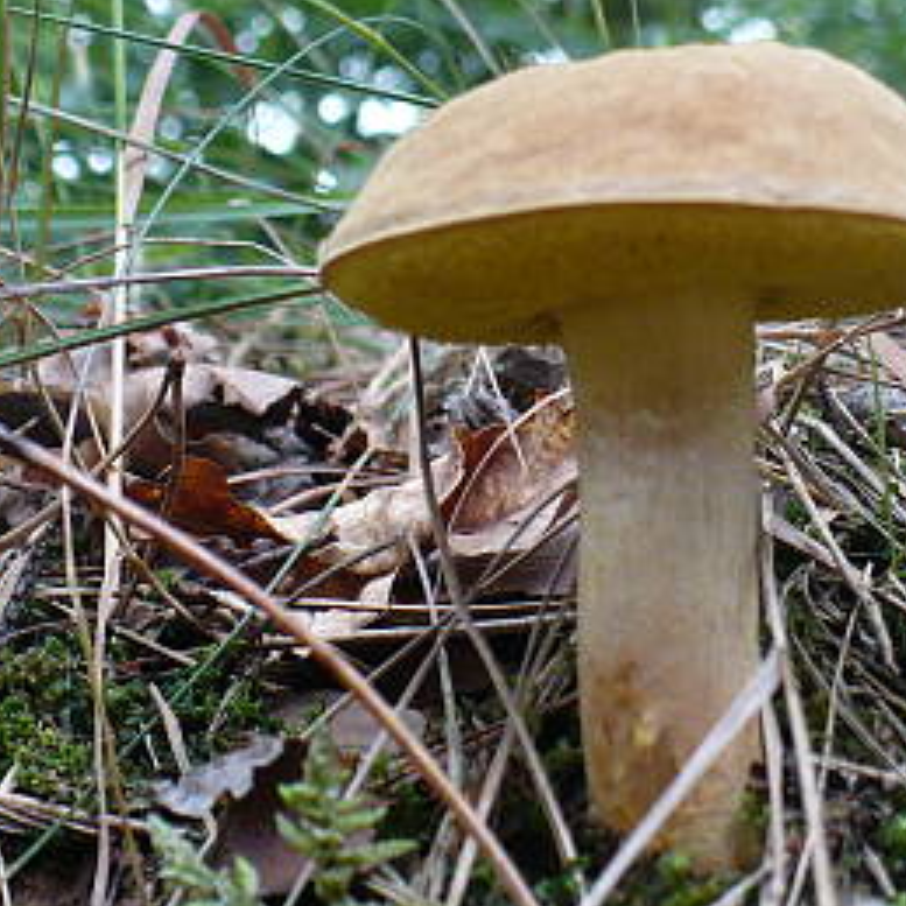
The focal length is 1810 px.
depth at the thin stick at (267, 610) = 16.4 cm
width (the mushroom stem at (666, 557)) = 1.6 cm
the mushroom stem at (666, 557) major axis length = 5.3 cm
